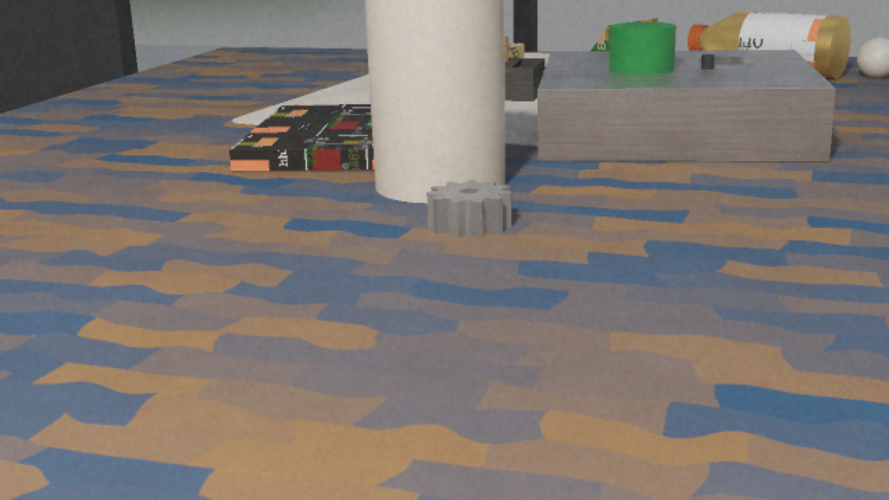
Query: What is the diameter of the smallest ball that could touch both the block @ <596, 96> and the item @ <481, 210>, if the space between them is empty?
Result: 5.4 inches
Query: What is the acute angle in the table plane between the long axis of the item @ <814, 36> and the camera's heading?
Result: 52°
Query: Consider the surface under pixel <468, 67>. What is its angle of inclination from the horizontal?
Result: 90°
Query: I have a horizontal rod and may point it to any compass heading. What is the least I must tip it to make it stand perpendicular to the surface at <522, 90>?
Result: 0°
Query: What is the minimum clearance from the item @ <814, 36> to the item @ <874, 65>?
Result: 0.4 inches
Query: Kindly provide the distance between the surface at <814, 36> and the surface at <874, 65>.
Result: 2.6 inches
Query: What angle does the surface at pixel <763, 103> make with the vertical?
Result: 0°
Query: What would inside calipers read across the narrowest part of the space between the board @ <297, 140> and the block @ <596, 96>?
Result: 3.9 inches
